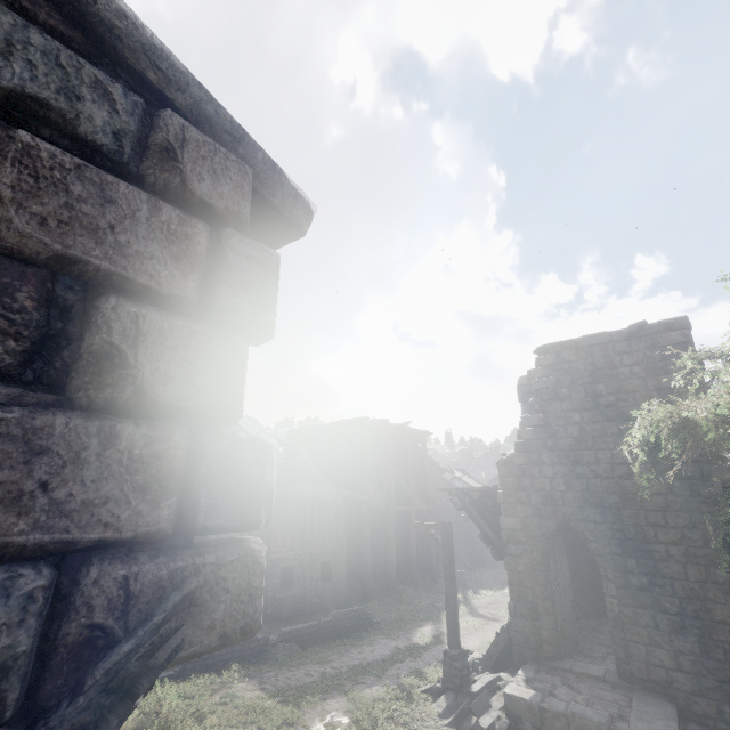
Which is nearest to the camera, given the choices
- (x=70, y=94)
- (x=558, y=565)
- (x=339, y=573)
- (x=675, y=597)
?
(x=70, y=94)

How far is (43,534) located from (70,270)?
31.1 inches

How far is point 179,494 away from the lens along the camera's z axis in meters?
1.28

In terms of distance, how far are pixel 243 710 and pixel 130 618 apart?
11503 millimetres

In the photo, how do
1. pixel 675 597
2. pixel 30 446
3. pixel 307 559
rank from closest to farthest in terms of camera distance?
pixel 30 446
pixel 675 597
pixel 307 559

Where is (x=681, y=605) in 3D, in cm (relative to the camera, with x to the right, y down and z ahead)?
(810, 614, 934)

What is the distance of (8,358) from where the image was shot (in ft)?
3.42

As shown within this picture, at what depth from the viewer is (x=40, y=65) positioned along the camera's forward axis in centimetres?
122

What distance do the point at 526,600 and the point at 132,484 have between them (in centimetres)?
1369

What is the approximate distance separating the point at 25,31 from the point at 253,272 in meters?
1.02

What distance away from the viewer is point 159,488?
4.00 feet

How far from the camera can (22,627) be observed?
0.93 meters

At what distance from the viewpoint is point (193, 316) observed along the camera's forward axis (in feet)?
4.80

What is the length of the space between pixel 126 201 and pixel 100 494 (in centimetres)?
101

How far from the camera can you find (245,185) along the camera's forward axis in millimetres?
1738

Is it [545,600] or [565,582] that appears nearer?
[545,600]

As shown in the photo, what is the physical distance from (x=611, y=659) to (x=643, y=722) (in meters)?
3.37

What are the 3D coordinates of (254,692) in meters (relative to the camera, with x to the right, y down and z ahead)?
(-3.02, 8.98, 10.00)

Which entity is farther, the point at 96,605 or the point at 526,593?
the point at 526,593

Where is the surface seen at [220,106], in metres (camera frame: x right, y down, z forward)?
(-0.67, -1.21, 1.71)

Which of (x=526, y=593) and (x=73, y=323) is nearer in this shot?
(x=73, y=323)

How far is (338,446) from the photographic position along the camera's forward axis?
85.4 feet

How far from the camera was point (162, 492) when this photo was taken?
4.01 ft
